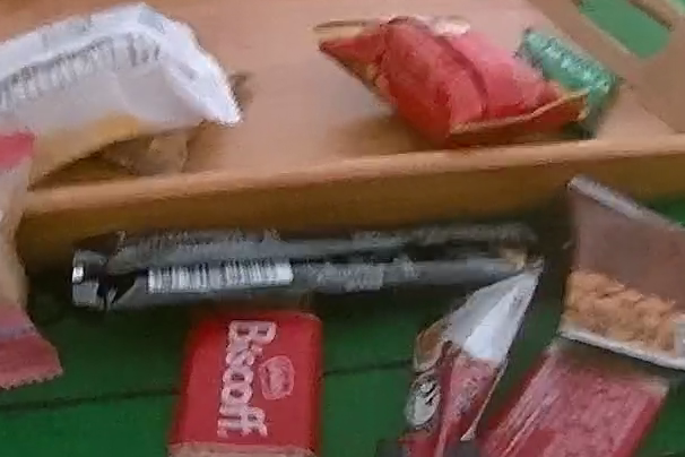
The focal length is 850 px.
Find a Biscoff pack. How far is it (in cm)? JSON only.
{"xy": [245, 410], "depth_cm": 19.8}
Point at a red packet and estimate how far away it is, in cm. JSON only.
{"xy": [458, 76], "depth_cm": 28.1}
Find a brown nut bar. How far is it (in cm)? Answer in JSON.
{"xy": [644, 279], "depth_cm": 23.8}
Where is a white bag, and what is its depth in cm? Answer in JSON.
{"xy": [96, 70], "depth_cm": 25.1}
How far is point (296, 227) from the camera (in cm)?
25.2
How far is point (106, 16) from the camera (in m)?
0.289
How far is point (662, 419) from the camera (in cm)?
21.8
